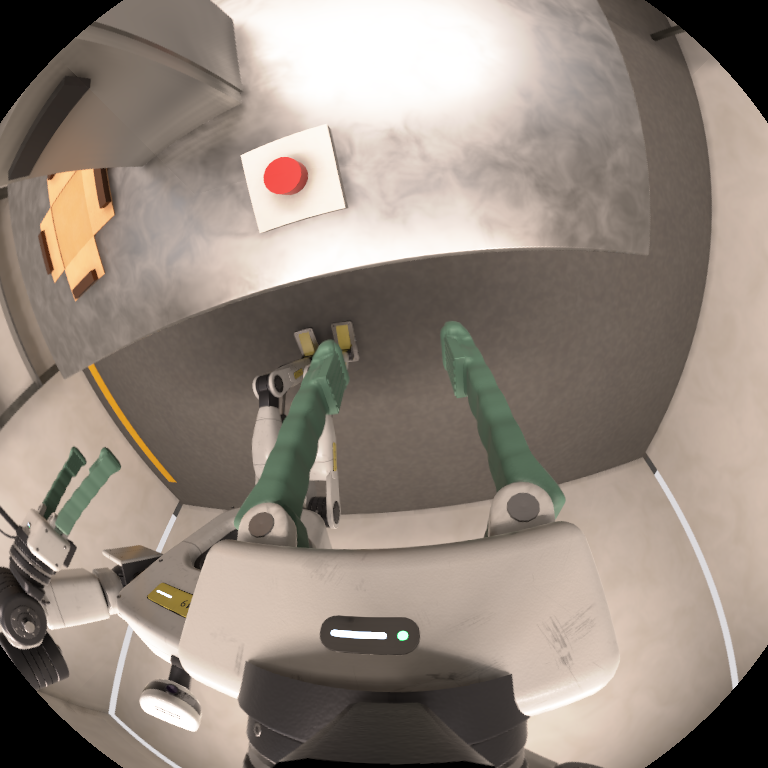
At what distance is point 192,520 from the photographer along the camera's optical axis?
246.2 centimetres

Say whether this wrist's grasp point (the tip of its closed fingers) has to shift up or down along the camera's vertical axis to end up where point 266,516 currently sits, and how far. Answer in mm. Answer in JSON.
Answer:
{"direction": "down", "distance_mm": 59}

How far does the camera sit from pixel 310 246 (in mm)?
346

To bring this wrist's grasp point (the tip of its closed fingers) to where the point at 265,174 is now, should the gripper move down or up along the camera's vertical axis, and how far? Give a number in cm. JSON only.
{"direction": "up", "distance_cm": 22.7}

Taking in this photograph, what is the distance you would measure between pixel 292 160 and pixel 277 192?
0.141 ft

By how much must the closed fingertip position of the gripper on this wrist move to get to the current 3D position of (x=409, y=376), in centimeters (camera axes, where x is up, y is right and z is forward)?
(2.3, 13.4, 135.4)

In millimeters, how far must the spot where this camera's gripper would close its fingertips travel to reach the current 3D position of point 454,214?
265

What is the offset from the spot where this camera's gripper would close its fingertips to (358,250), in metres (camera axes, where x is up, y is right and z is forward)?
(0.163, -0.040, 0.174)

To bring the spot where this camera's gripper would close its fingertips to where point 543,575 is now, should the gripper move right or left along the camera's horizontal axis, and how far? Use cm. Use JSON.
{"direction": "right", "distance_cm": 2.6}

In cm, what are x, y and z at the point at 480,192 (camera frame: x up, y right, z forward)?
(25.4, 12.8, 29.6)

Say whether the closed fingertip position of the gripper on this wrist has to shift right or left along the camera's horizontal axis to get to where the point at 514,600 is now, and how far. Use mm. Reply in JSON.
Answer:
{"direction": "right", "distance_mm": 19}

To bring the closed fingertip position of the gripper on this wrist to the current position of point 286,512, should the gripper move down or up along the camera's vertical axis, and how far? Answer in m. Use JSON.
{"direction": "down", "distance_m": 0.059}

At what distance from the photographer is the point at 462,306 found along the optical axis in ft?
4.24

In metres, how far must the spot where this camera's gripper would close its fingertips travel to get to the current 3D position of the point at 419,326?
1.23

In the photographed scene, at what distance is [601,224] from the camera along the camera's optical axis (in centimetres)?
29.3

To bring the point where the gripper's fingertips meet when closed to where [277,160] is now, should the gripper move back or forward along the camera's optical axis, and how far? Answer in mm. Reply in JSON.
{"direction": "forward", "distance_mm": 58}

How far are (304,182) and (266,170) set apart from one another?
50 mm

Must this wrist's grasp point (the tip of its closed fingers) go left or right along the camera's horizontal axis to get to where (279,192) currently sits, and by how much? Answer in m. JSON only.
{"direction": "left", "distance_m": 0.128}

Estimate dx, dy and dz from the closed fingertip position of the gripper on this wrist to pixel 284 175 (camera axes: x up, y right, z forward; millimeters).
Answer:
(222, -120, 70)
